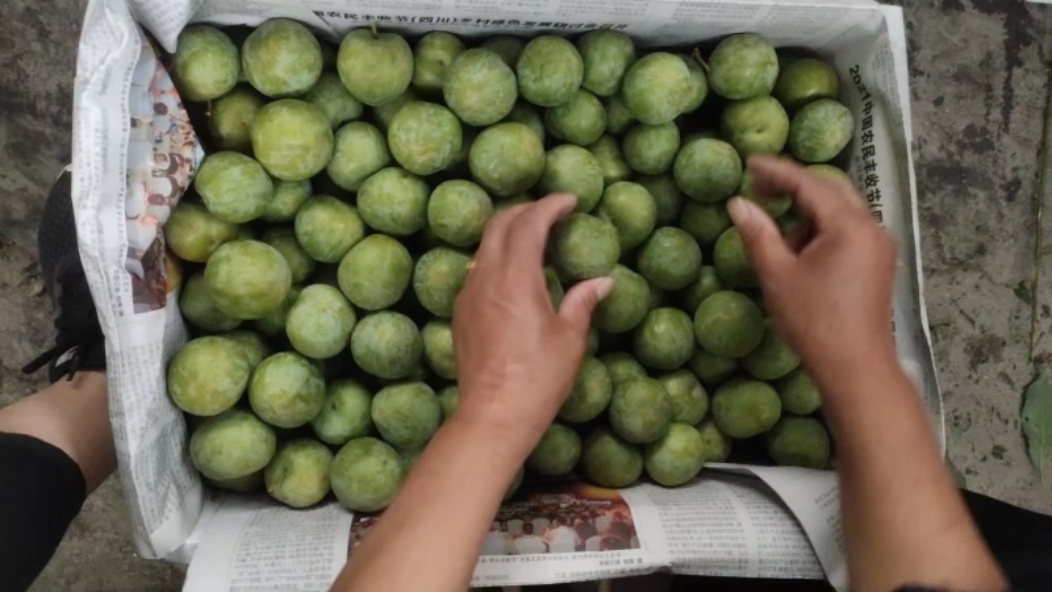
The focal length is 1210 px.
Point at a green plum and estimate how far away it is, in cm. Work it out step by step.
Pixel: (247, 278)
Endpoints: (205, 272), (291, 284)
Apparent size = √((291 - 205)² + (284 - 272)²) = 87 px
Actual size ≈ 4.8 cm
Distance from the camera = focal length × actual size / apparent size = 1210 × 4.8 / 87 = 66.8 cm
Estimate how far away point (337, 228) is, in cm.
70.3
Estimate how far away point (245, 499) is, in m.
0.728
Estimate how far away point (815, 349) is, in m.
0.607
